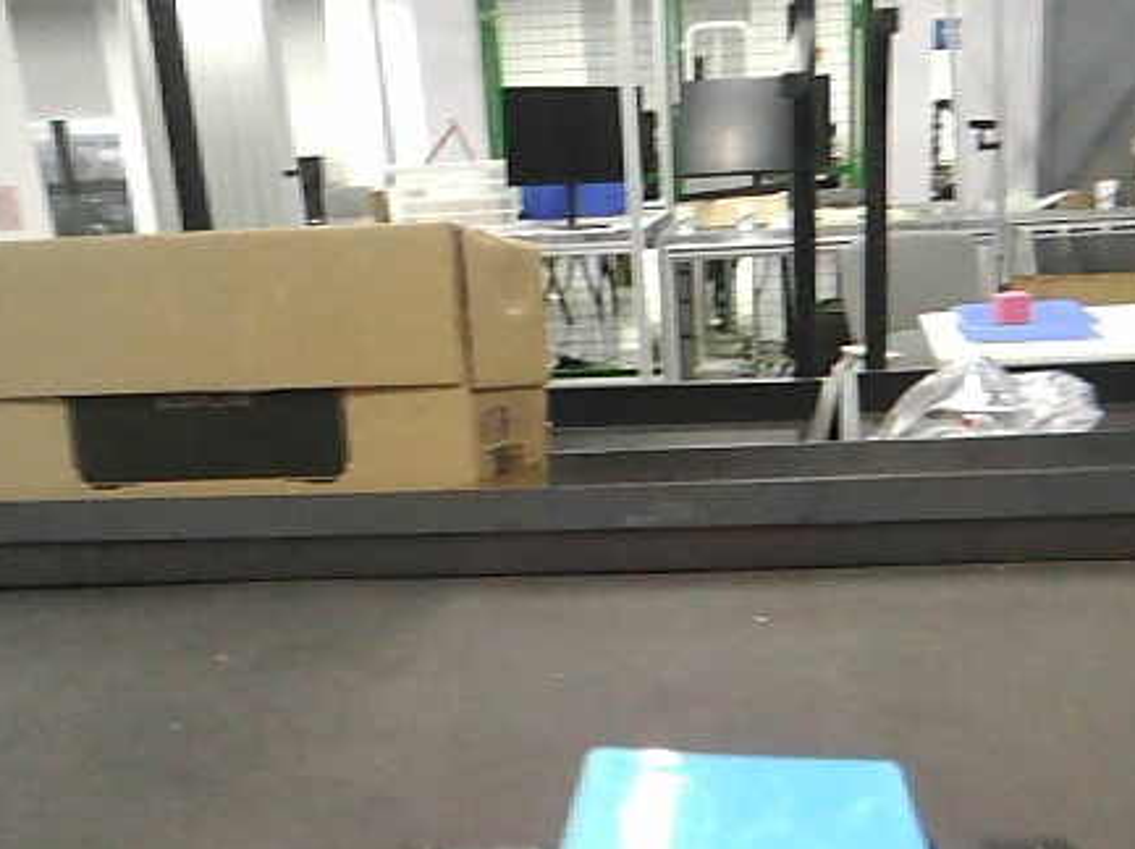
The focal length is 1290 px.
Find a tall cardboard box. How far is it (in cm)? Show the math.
Location: (297, 360)
Edges: (232, 233), (242, 493)
Span in pixels = √((242 - 232)² + (493 - 233)²) = 260 px
Actual span ≈ 20.6 cm
Distance from the camera = focal length · actual span / span in pixels = 1290 · 20.6 / 260 = 102.2 cm
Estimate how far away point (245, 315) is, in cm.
102.8
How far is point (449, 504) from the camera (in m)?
1.035
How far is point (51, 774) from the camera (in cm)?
77.4
